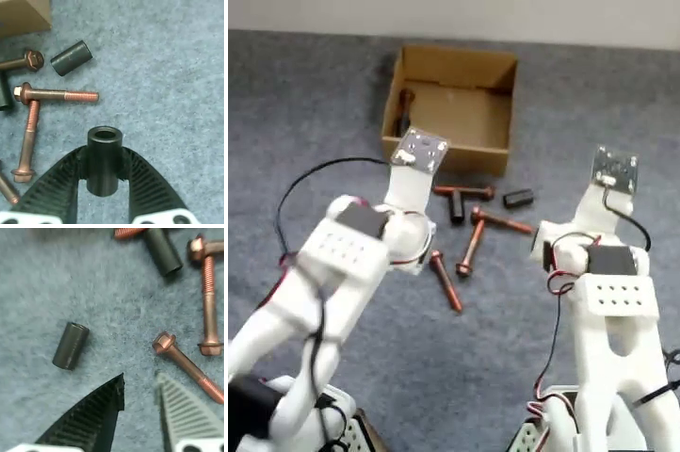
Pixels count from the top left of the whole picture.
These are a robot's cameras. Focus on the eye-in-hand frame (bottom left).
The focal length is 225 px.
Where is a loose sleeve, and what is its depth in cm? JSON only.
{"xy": [70, 346], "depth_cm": 16.7}
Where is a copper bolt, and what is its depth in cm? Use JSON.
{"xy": [189, 368], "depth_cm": 17.5}
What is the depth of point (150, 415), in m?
0.187
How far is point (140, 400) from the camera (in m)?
0.186
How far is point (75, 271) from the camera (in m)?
0.178
